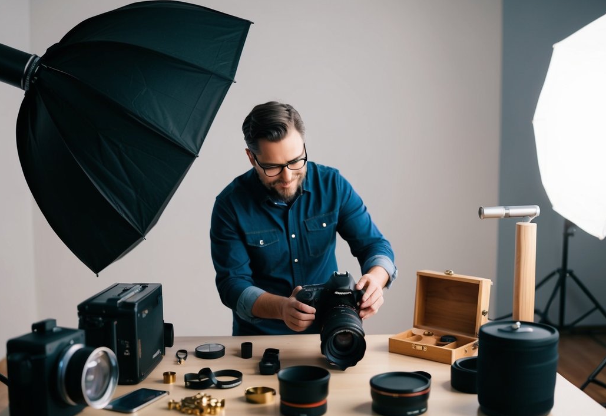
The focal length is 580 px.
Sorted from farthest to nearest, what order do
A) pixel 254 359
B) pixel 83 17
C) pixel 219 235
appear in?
1. pixel 83 17
2. pixel 219 235
3. pixel 254 359

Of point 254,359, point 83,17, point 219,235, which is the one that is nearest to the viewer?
point 254,359

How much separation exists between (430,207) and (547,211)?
2.66 ft

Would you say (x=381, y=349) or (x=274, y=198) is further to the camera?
(x=274, y=198)

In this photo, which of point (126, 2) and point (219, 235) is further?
point (126, 2)

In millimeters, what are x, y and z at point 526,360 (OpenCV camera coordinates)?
(430, 292, 1106)

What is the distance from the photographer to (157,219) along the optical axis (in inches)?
55.1

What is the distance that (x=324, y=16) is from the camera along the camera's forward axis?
347cm

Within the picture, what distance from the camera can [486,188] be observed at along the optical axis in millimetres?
3651

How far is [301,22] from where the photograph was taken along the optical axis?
3.47 meters

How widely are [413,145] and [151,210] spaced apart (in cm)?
248

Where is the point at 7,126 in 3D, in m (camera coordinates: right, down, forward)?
(-1.67, -0.46, 3.30)

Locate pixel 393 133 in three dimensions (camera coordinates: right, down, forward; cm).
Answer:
(55, -46, 358)

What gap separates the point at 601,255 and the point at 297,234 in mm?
2735

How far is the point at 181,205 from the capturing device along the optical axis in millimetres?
3496

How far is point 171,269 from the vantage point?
3.53 m

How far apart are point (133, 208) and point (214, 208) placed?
21.0 inches

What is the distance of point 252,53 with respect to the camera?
3465mm

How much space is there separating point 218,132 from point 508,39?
6.33 ft

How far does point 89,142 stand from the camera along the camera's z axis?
4.57 feet

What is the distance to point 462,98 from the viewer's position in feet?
11.8

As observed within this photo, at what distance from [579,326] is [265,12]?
284cm

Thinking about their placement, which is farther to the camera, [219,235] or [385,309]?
[385,309]
